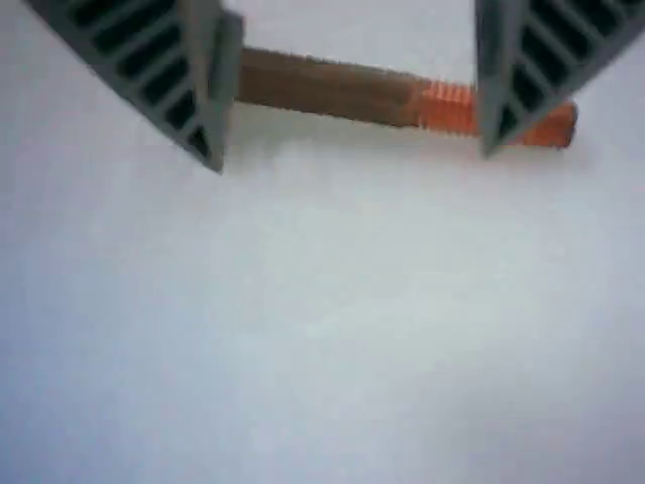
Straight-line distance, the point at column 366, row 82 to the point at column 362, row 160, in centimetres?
3.6
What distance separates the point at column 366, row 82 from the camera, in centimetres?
14.8
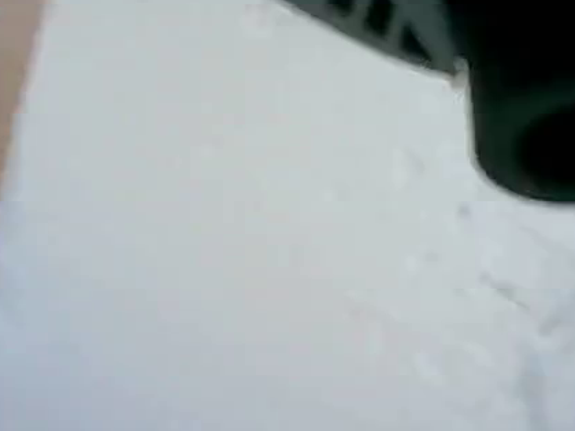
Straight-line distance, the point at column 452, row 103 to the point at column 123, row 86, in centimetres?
10.9
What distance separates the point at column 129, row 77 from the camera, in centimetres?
20.5
